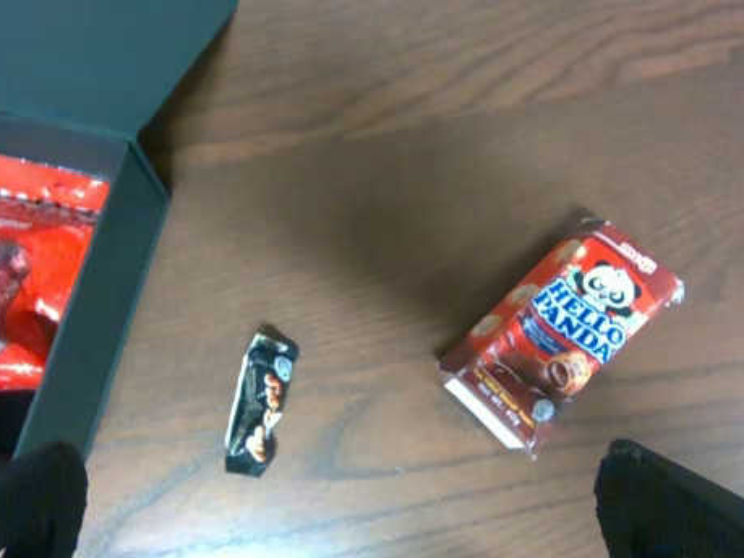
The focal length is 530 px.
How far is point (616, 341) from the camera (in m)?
0.302
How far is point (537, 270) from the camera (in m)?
0.336
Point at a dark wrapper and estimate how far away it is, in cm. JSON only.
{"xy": [266, 373], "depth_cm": 31.6}
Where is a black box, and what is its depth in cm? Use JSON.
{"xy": [31, 80], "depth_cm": 29.7}
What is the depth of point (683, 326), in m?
0.360
